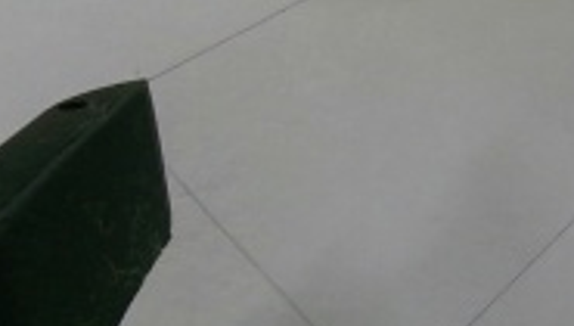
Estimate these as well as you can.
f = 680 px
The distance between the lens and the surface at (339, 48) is 7 inches.
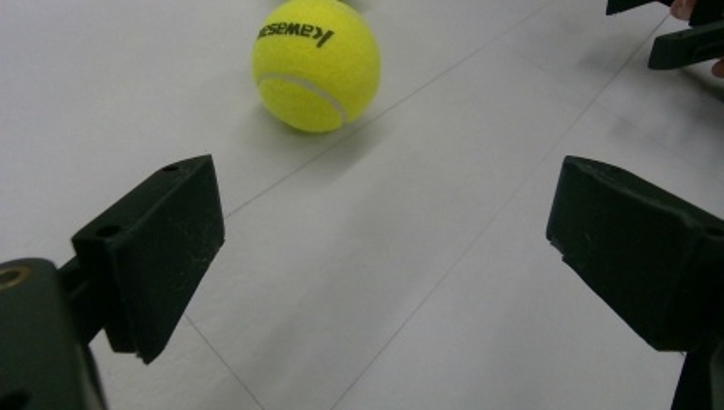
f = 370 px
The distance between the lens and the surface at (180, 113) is 8 inches.
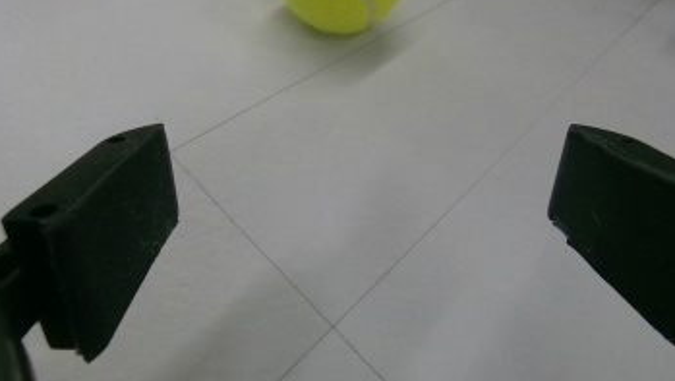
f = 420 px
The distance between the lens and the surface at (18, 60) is 7 inches.
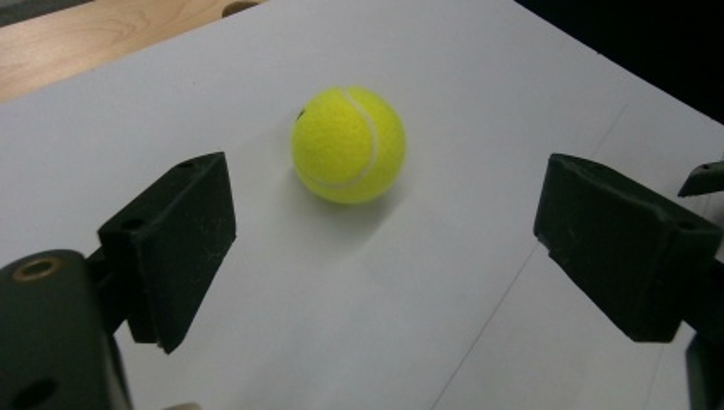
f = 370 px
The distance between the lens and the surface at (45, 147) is 9 inches.
